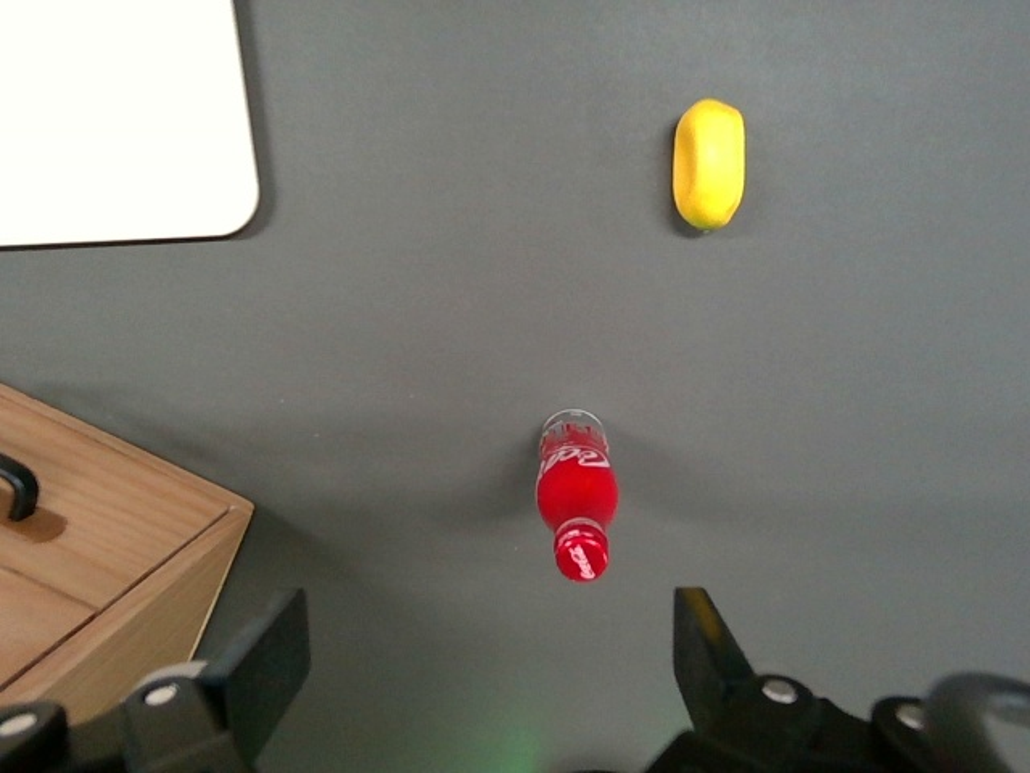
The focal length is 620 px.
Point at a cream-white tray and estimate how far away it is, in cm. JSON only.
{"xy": [121, 118], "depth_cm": 44.9}
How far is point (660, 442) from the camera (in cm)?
49.4
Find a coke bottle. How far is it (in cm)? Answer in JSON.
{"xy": [575, 504], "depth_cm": 35.4}
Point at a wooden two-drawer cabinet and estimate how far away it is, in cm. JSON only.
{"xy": [98, 514], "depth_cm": 42.1}
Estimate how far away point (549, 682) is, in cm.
55.2
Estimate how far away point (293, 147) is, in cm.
45.1
